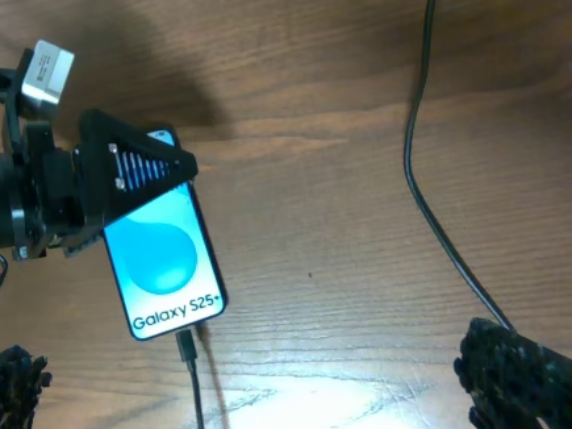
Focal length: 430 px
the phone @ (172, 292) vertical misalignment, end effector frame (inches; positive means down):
4.7
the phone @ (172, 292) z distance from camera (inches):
13.1
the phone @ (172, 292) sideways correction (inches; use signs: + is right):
-1.9
